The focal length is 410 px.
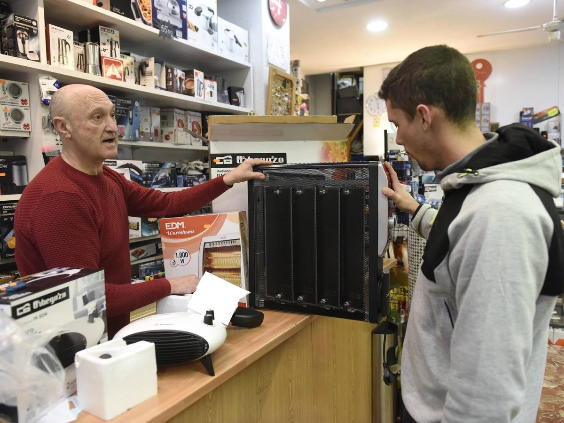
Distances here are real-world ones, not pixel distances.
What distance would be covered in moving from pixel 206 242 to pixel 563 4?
5.54 meters

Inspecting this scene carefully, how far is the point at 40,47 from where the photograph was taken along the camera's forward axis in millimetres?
2088

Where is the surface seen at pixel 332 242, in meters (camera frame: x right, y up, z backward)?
(0.16, -0.10, -1.31)

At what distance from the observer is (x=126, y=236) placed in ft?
4.99

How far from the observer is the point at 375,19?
5303mm

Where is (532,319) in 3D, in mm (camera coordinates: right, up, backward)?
(479, -207, -787)

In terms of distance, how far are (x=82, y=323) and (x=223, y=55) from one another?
2759 millimetres

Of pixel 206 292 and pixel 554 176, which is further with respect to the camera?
pixel 206 292

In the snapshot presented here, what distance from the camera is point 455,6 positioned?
191 inches

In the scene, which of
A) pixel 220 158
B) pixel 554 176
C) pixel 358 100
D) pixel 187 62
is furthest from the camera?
pixel 358 100

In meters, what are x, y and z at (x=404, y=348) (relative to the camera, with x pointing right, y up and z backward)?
(0.33, -0.37, -1.11)

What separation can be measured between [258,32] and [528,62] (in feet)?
17.7

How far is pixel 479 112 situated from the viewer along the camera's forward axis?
22.9 feet

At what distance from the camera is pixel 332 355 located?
1.83 m

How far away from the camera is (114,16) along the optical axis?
2.43m

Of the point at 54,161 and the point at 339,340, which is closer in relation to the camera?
the point at 54,161

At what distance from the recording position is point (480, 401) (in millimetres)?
780

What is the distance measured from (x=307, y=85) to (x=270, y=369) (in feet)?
25.1

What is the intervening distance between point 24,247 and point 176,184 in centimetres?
194

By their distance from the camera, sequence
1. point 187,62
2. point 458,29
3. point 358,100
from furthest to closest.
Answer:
point 358,100 > point 458,29 > point 187,62

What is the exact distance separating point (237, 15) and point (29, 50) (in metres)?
2.01

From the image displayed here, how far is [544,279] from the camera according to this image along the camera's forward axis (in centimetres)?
81

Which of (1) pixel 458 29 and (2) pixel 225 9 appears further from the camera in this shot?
(1) pixel 458 29
